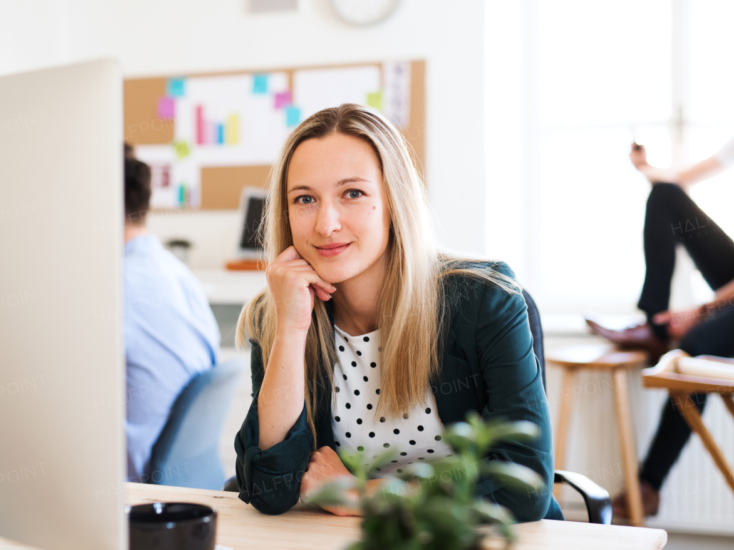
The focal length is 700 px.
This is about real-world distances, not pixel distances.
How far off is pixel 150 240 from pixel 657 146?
2211 mm

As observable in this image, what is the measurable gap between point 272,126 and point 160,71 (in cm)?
61

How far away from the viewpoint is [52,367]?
1.84 feet

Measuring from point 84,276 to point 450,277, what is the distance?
742 millimetres

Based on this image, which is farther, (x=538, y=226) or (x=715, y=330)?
(x=538, y=226)

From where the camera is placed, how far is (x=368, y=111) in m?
1.22

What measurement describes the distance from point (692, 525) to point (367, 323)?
2.03 m

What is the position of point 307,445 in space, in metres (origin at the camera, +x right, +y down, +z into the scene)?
(-0.09, 0.26, 1.05)

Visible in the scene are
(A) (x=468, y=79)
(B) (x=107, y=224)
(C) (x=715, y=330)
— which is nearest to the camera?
(B) (x=107, y=224)

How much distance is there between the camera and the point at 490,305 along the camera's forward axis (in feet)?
3.61

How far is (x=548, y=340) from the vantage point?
2.75 m

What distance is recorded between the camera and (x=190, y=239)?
3.25m

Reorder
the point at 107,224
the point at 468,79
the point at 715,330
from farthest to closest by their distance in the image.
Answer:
the point at 468,79 > the point at 715,330 > the point at 107,224

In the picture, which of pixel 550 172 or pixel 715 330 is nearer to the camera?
pixel 715 330

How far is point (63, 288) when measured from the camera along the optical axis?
55 centimetres

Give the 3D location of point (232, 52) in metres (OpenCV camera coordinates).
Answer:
(-0.60, -0.99, 3.14)

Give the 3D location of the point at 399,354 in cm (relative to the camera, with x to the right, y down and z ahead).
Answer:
(5, 13, 113)

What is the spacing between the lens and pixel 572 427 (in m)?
2.69

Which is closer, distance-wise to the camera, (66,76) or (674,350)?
(66,76)

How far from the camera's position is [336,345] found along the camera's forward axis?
4.00 feet

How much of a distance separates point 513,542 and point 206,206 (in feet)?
9.78

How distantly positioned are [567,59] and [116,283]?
2.93m

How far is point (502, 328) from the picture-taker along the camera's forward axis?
108 cm
